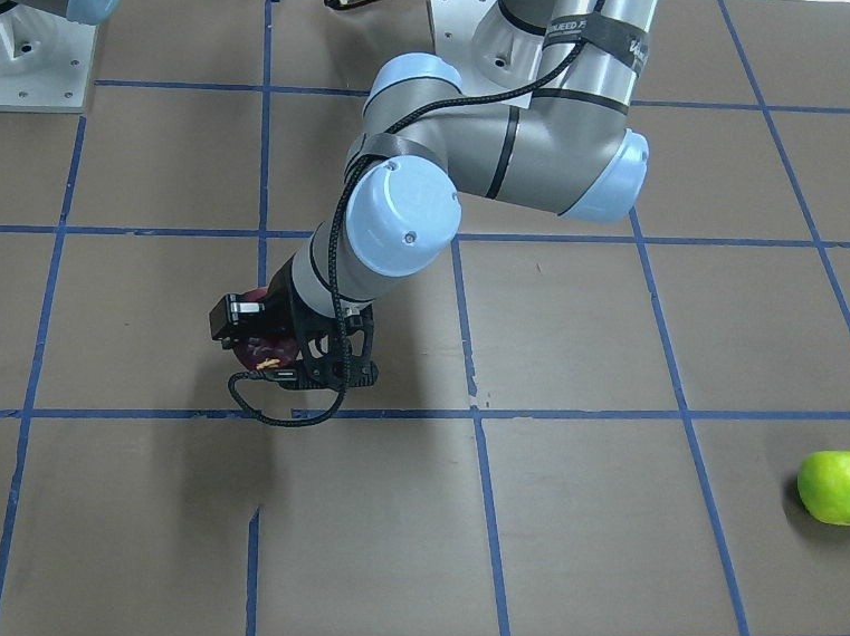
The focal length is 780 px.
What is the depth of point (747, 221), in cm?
101.4
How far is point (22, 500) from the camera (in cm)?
79.6
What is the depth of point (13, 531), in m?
0.78
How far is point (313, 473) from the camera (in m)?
0.83
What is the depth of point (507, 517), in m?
0.81
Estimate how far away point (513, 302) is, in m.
0.94
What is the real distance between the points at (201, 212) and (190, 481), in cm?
34.6
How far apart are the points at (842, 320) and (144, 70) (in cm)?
96.3
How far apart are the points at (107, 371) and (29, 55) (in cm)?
48.2
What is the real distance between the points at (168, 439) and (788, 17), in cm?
113.9
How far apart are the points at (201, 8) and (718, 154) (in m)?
0.77
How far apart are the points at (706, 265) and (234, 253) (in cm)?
59.5
